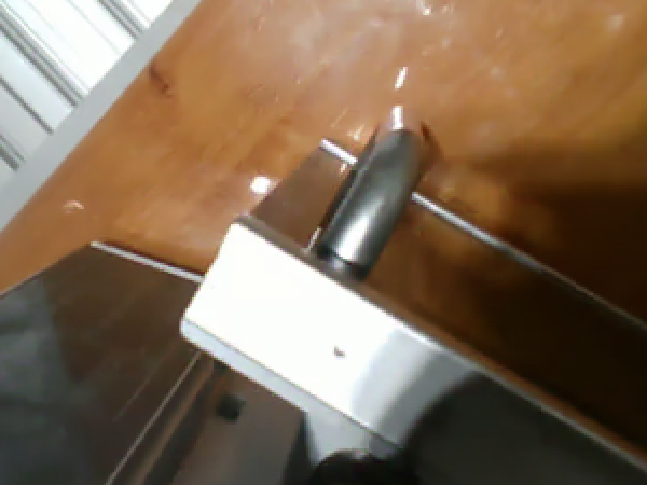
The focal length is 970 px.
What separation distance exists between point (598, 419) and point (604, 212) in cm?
9.9

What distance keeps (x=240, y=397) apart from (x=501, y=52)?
0.628ft

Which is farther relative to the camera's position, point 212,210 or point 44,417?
point 212,210

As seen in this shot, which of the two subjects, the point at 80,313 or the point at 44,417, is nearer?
the point at 44,417

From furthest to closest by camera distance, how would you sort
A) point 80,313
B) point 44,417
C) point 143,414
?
point 80,313
point 143,414
point 44,417

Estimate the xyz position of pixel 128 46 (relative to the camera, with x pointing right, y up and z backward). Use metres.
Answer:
(-0.093, 0.093, -0.461)

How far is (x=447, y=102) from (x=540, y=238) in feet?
0.25

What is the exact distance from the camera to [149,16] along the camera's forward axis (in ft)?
1.50

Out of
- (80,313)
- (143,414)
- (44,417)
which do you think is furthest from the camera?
(80,313)

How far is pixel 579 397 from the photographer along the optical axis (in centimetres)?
47.5

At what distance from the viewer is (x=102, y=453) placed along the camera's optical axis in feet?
0.84

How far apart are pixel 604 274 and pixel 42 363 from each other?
272 mm

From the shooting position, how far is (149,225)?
1.561 feet

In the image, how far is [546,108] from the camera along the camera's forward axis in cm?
45.2

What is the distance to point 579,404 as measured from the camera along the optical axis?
476mm

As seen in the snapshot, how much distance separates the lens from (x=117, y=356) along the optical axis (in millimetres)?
326

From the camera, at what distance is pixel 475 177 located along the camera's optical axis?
0.46 metres

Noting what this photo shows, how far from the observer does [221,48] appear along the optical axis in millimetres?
457

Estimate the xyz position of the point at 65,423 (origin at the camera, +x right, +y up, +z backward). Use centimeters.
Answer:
(-7.2, -5.1, -26.7)

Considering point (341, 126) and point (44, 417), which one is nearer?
point (44, 417)

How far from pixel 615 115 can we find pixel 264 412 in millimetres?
203

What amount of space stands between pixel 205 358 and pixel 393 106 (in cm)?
16.0

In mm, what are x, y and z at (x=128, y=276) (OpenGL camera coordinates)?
(-85, -15, -419)
